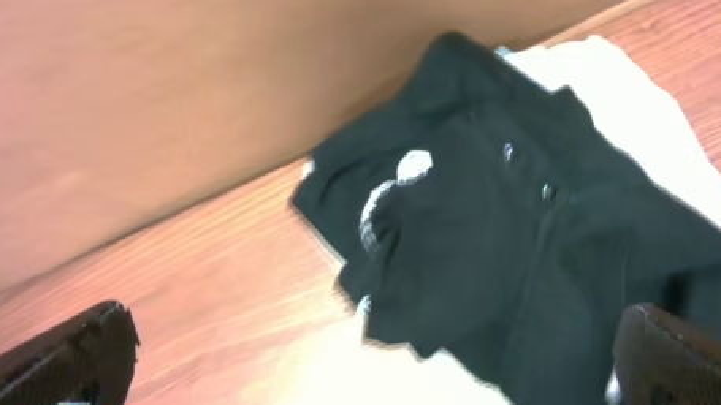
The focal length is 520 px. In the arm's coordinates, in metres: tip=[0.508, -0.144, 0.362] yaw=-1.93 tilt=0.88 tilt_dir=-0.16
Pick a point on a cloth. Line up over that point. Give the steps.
Cloth: pixel (528, 236)
Going straight down, the gripper lands at: (470, 365)
Offset right in the image ≈ 0.044 m
Offset up in the image ≈ 0.074 m
Image right, in the arm's axes = (cos(yaw), sin(yaw)) = (cos(-1.93), sin(-1.93)) = (-0.352, -0.936)
Image up, in the arm's axes = (-sin(yaw), cos(yaw)) = (0.936, -0.352)
Move = offset right × image right + offset up × image up = 0.044 × (-0.352, -0.936) + 0.074 × (0.936, -0.352) = (0.054, -0.067) m
Goal = tip + move = (0.508, -0.144) + (0.054, -0.067) = (0.562, -0.211) m
Length of the move = √(0.054² + (-0.067)²) = 0.086 m
Lined up already (within 0.02 m)? 0.086 ≥ 0.02, so no
